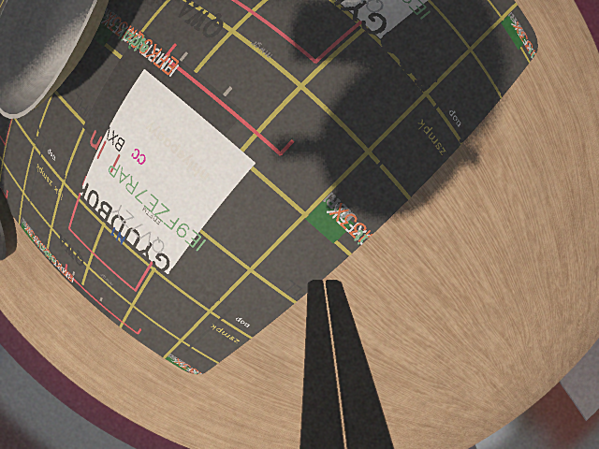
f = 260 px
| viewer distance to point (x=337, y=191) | 5.7 inches. |
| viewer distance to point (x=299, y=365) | 8.0 inches. |
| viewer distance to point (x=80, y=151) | 5.0 inches. |
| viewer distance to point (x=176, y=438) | 11.6 inches. |
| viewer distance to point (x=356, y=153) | 5.4 inches. |
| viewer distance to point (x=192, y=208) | 5.7 inches. |
